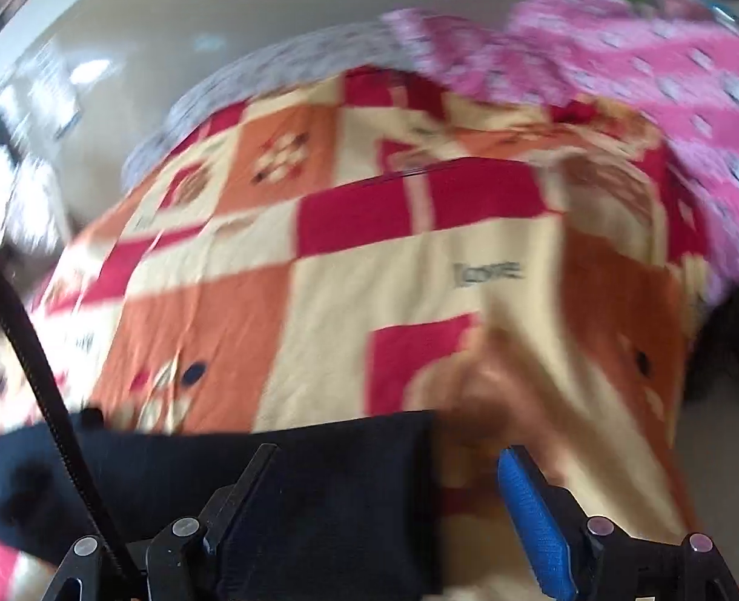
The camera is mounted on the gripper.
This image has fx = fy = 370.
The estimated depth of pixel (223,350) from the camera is 31.5 centimetres.
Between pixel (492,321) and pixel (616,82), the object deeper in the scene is pixel (616,82).
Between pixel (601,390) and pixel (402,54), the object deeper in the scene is pixel (402,54).
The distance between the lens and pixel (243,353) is 30.5 centimetres.
